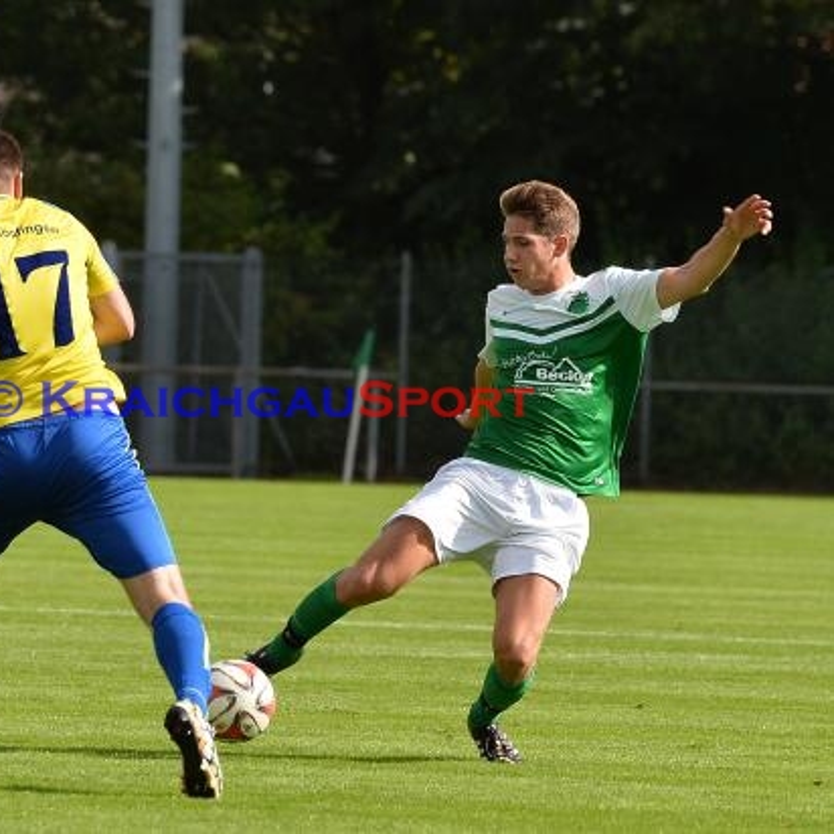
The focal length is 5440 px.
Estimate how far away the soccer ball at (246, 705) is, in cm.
1800.0
